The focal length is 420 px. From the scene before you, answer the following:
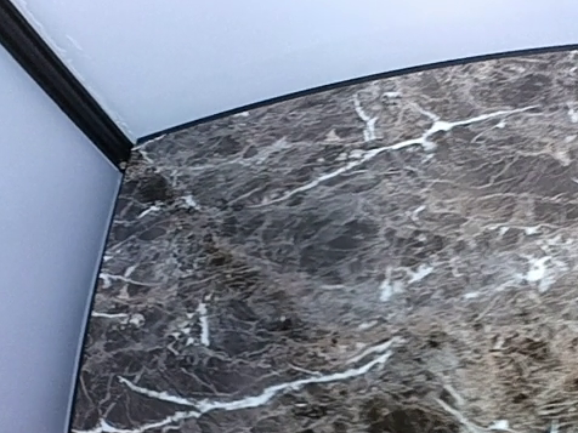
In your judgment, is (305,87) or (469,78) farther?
(305,87)

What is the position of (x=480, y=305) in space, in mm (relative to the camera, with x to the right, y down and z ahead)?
(136, 60, 270)

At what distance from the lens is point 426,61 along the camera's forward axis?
1.431ft

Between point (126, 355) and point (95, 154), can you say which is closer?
point (126, 355)

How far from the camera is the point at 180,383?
305 mm

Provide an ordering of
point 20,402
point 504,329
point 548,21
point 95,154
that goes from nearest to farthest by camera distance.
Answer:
point 504,329 < point 20,402 < point 548,21 < point 95,154

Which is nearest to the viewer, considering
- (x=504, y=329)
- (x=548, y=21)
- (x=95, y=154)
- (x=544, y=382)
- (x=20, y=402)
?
(x=544, y=382)

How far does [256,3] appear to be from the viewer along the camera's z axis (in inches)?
15.25

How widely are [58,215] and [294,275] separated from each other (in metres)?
0.280

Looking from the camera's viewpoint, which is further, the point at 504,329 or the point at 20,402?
the point at 20,402

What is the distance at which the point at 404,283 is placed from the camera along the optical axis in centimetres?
29.8

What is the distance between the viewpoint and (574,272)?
0.257 metres

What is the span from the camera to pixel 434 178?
33.9 cm

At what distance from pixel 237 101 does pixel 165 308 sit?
10.49 inches

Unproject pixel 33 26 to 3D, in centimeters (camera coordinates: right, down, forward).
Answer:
(-28.4, -22.5, 37.9)

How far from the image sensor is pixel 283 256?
34.3 cm

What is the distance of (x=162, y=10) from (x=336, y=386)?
391 mm

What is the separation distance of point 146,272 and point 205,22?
0.267 meters

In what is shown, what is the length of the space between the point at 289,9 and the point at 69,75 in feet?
0.889

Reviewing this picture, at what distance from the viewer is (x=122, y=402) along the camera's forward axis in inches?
12.18

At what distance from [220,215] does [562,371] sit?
317mm

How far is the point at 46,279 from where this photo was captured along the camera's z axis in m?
0.376

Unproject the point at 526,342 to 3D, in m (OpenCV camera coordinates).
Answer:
(0.164, 0.082, 0.244)
